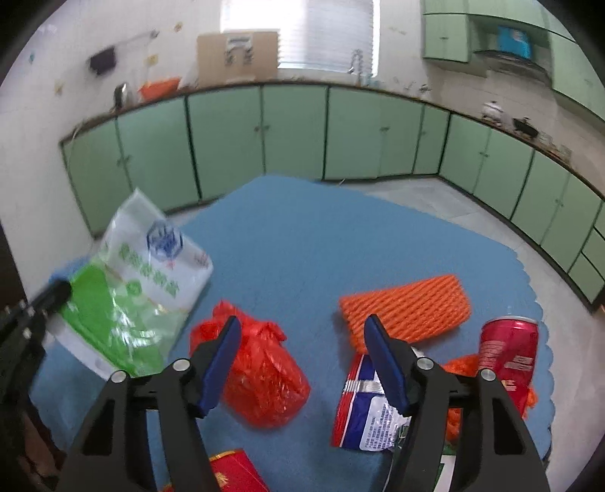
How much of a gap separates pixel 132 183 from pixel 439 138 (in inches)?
98.31

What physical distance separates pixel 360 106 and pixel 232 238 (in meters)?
1.49

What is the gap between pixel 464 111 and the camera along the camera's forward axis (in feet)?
5.70

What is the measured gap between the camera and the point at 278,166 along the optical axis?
1405 mm

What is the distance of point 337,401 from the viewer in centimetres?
14.8

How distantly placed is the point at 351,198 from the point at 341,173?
133.0 cm

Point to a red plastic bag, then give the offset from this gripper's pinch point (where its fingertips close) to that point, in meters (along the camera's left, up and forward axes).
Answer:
(265, 375), offset (0.024, -0.032, -0.006)

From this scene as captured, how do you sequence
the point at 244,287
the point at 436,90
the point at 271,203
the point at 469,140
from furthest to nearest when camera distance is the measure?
the point at 436,90 → the point at 469,140 → the point at 271,203 → the point at 244,287

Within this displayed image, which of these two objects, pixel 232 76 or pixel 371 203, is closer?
pixel 371 203

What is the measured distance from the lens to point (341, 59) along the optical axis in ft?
4.71

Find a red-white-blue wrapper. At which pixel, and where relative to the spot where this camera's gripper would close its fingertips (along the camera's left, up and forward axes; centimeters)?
(363, 413), offset (-4.0, -6.9, 0.0)

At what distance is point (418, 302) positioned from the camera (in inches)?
6.92

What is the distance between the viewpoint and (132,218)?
16.3 cm

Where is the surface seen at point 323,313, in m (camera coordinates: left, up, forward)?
(-0.019, -0.051, 0.211)

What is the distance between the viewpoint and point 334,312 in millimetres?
213

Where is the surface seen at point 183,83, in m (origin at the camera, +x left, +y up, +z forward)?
(0.755, 1.106, 1.007)

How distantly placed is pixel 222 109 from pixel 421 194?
1.54m

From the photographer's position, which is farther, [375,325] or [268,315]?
[268,315]

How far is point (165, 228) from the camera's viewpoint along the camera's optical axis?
7.34 inches

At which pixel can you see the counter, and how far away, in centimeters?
(303, 235), 30.4 centimeters
